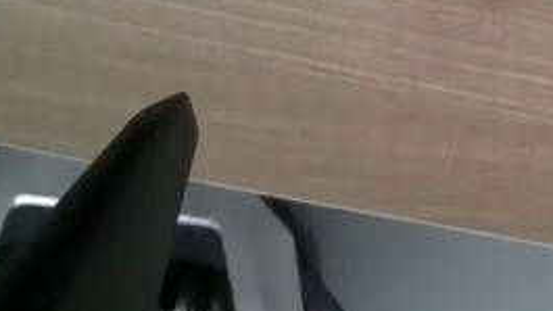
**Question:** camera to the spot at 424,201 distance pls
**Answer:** 308 millimetres.

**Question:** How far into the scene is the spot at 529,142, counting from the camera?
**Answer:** 297 millimetres.

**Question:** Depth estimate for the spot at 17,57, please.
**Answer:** 326 millimetres.

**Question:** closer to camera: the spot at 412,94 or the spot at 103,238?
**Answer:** The spot at 103,238.

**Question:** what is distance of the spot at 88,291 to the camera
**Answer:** 88 millimetres.

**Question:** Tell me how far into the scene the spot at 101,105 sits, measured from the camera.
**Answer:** 323 millimetres.

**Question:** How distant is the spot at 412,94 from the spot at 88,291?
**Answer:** 233 millimetres.

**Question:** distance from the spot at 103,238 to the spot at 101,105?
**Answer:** 238 millimetres.

